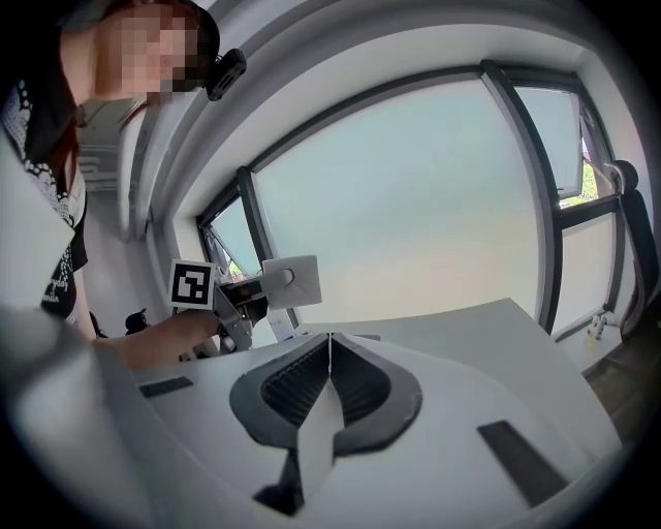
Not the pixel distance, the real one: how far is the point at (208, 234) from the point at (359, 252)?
156.2 cm
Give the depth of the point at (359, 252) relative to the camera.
85.3 cm
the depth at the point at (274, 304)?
26.1 cm
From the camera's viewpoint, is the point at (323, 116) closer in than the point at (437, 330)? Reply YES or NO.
NO
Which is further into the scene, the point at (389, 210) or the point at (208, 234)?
the point at (208, 234)
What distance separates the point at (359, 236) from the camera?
83.1 cm
